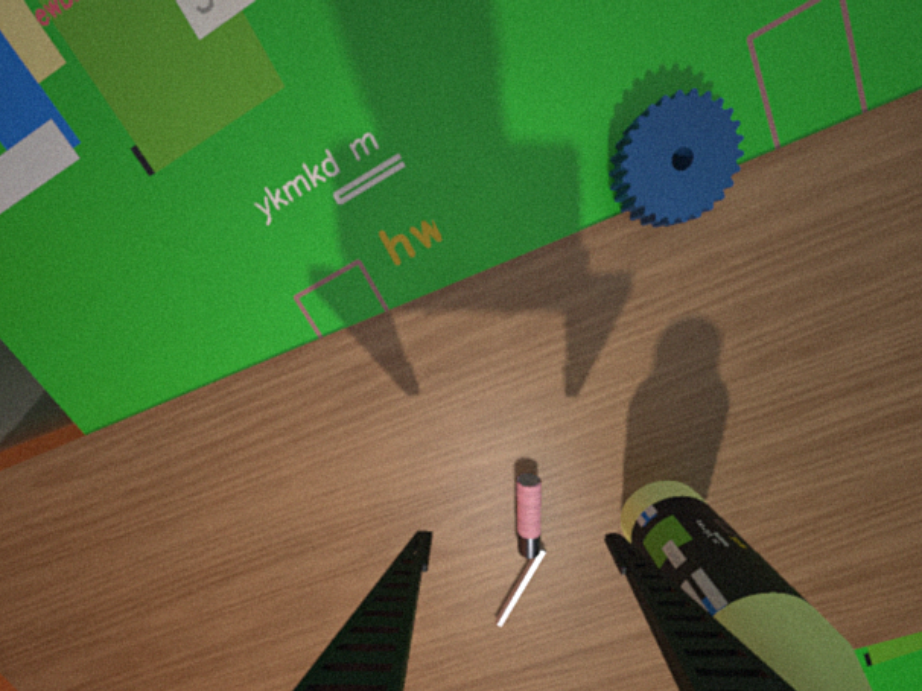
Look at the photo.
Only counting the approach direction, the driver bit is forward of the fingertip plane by five centimetres.
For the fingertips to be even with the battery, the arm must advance four centimetres.
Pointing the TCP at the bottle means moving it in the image down.
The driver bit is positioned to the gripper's right.
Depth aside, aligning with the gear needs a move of eight centimetres to the right and sixteen centimetres up.
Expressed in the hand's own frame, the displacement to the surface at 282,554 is fourteen centimetres to the left, seven centimetres down and six centimetres forward.
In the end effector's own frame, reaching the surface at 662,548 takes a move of eight centimetres to the right, two centimetres down and two centimetres forward.
